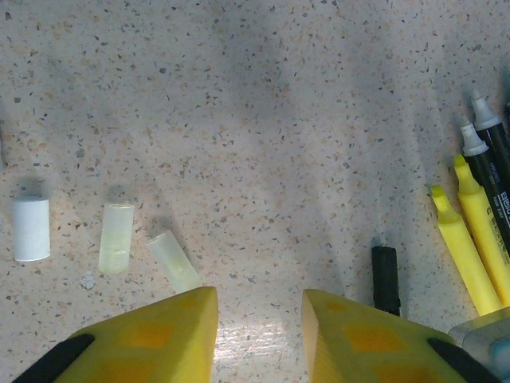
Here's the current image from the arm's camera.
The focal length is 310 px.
What is the depth gap between the gripper fingertips and the black cap at <386, 301>, along the approach direction only?
3.1 inches
How far does the white cap at <30, 211> sit from the gripper fingertips?
5.0 inches
From the jaws, how far left or right is the black cap at <386, 301>?
right by 3.2 inches
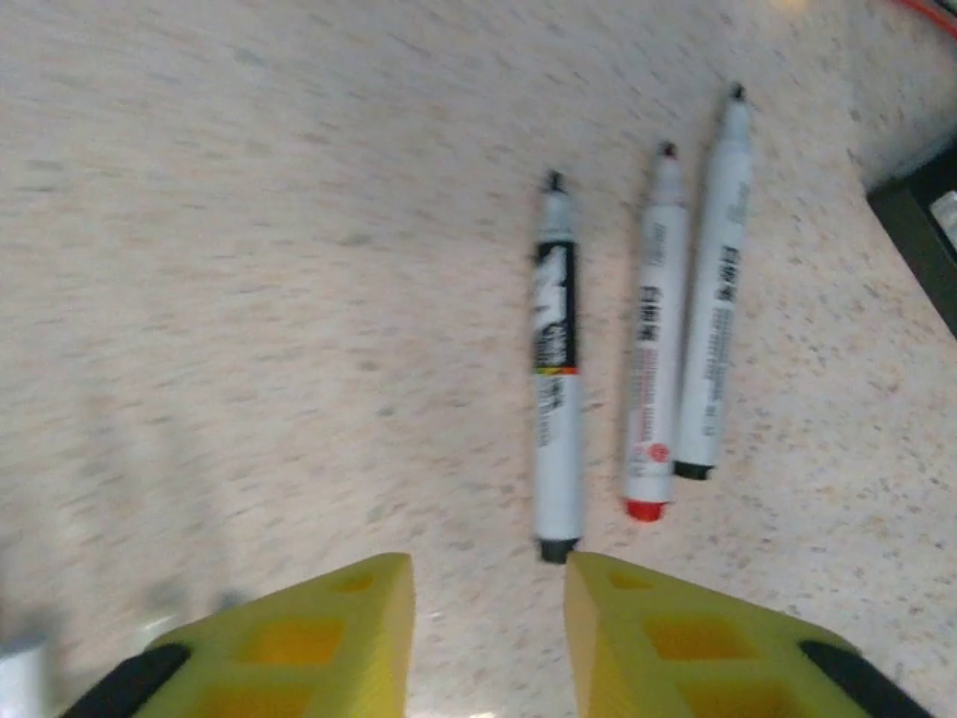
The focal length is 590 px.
What is the depth gap between the gripper fingertips and the marker pen at <728, 171>, along the approach direction only?
5.9 inches
From the jaws, how far left or right is the marker pen at <728, 171>?
right by 3.4 inches
